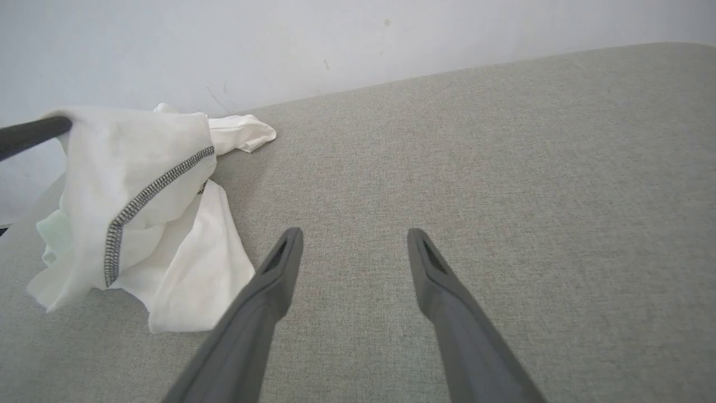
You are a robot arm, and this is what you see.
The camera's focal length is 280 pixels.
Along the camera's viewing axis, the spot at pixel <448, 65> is 522 millimetres out.
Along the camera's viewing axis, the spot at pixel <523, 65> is 355 millimetres out.
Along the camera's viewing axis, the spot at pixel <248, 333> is 67 millimetres out.
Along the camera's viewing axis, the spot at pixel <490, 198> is 212 millimetres out.
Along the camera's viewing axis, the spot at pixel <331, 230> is 224 millimetres out.
